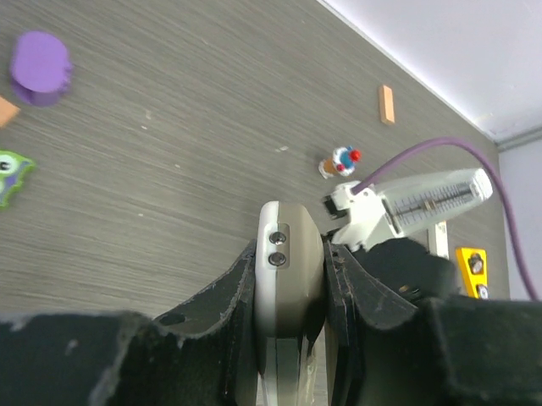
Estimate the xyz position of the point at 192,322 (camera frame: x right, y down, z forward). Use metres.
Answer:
(-0.016, 0.024, 0.075)

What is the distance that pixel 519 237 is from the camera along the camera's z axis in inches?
34.16

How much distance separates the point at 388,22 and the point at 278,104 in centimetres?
35.2

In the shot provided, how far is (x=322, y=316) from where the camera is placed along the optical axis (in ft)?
0.385

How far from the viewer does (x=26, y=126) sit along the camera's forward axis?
370 mm

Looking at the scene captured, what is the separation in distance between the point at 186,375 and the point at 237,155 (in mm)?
453

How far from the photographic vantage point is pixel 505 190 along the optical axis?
93.3cm

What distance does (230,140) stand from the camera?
1.610 feet

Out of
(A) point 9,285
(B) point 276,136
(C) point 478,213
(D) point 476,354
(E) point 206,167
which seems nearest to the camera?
(D) point 476,354

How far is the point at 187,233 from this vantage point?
429 mm

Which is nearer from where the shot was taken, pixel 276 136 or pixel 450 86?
pixel 276 136

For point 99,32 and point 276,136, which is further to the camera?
point 276,136

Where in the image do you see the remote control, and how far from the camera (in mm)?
[290, 255], 113 mm

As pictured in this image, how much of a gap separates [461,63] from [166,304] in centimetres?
77.2

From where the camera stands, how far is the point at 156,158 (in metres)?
0.431

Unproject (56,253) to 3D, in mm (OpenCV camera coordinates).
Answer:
(-199, 47, 358)

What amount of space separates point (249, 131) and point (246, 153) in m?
0.034

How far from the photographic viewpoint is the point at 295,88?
0.578m

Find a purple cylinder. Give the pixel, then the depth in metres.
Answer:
(41, 68), 0.359 metres
